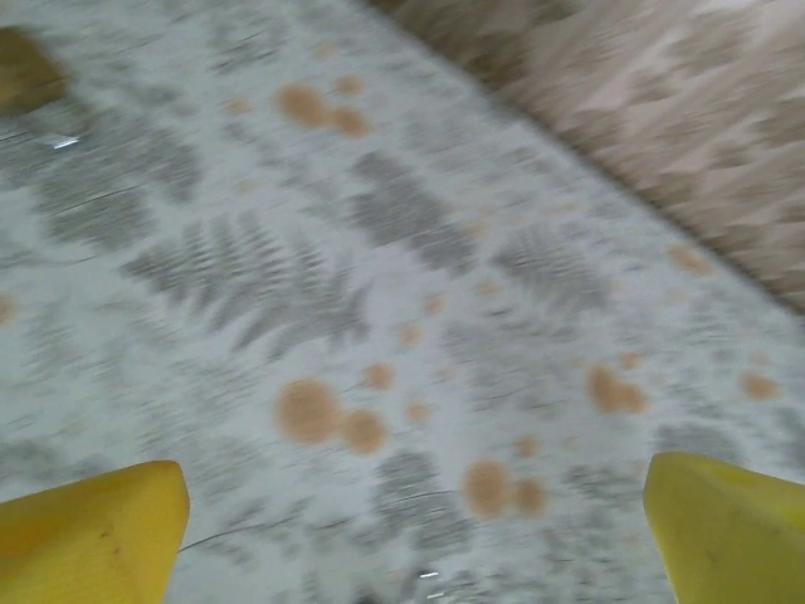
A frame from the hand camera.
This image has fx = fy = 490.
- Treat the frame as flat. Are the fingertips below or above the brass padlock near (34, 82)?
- below
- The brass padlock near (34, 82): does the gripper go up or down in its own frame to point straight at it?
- up
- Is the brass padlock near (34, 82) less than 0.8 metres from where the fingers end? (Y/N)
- Y
